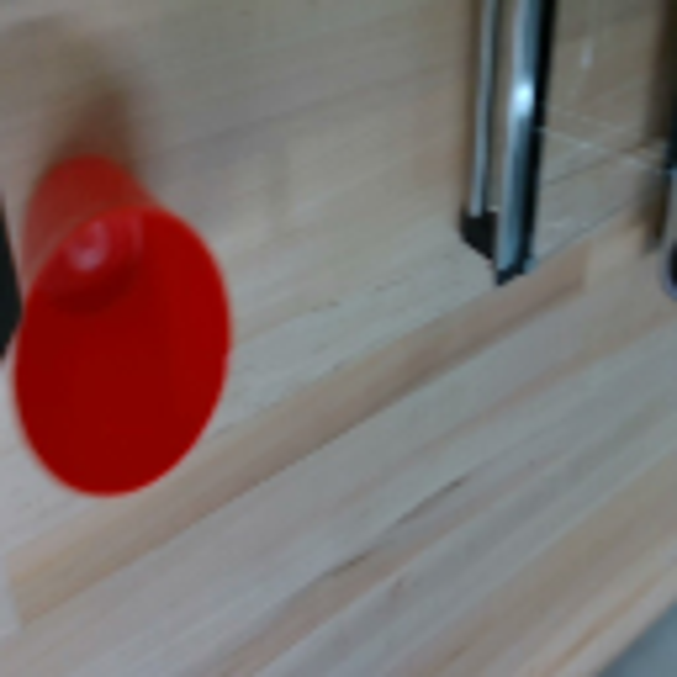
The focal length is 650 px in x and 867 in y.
Query: The red cup at 119,330 and the spot at 314,653: which one is nearer to the camera?
Result: Comparing how far the red cup at 119,330 and the spot at 314,653 are from the camera, the nearer is the red cup at 119,330.
